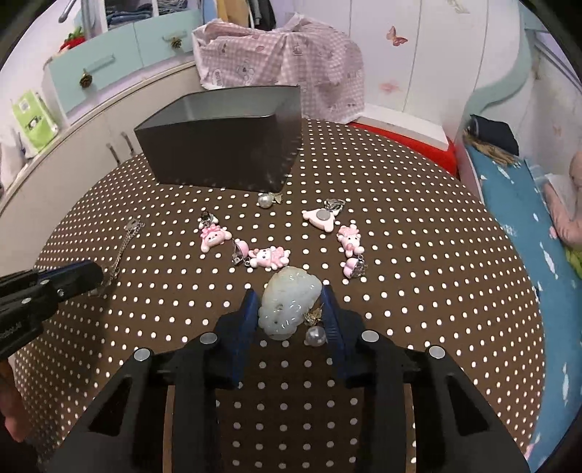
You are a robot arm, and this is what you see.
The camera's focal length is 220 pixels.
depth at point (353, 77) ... 905 millimetres.
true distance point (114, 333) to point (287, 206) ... 164 millimetres.
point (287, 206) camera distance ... 174 millimetres.
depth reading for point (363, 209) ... 169 millimetres.
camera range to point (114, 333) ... 114 millimetres.
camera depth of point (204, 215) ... 166 millimetres.
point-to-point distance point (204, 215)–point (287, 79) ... 674 millimetres.
